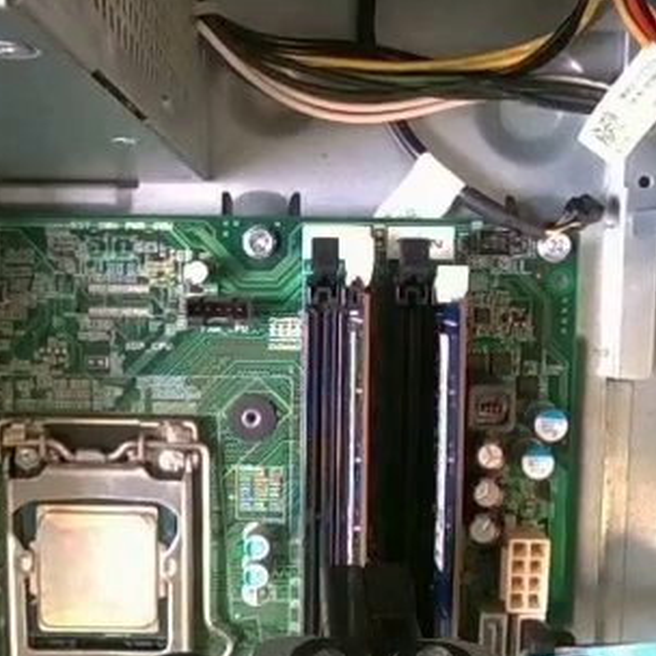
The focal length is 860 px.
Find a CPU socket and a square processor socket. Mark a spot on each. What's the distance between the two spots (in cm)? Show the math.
CPU socket: pixel (106, 493), depth ≈ 20.9 cm
Square processor socket: pixel (96, 553), depth ≈ 21.1 cm
Difference in the image plane ≈ 1.6 cm
Depth difference = 21.1 − 20.9 = 0.2 cm
Distance = √(difference in the image plane² + depth difference²) = √(1.6² + 0.2²) = 1.6 cm
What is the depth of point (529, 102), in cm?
20.4
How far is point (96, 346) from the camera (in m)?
0.21
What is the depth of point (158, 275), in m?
0.21
